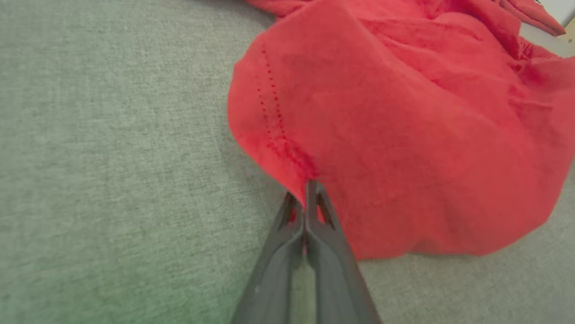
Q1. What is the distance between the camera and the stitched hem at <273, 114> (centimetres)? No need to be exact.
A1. 11 centimetres

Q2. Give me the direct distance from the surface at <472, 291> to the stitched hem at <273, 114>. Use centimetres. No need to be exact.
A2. 12 centimetres

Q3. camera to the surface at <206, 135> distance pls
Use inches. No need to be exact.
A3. 5 inches

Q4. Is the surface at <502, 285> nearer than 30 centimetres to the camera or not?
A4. Yep

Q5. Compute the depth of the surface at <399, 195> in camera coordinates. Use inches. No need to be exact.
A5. 4 inches

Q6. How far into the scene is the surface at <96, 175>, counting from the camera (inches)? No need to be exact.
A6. 4 inches

